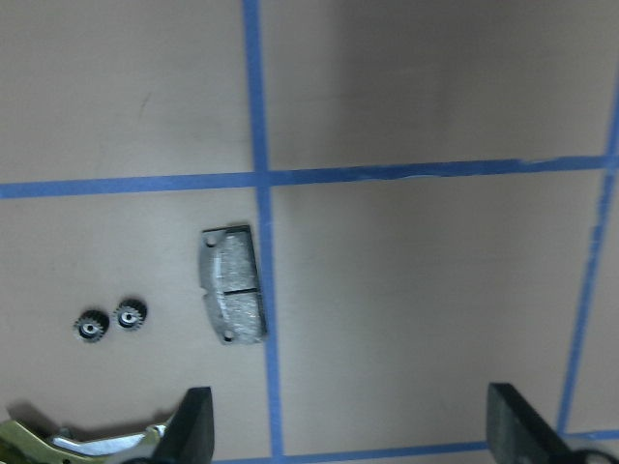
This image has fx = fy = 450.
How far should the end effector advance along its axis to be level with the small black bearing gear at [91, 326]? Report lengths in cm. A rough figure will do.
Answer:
Approx. 16 centimeters
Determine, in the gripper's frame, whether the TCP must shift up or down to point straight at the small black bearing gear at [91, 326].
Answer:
Down
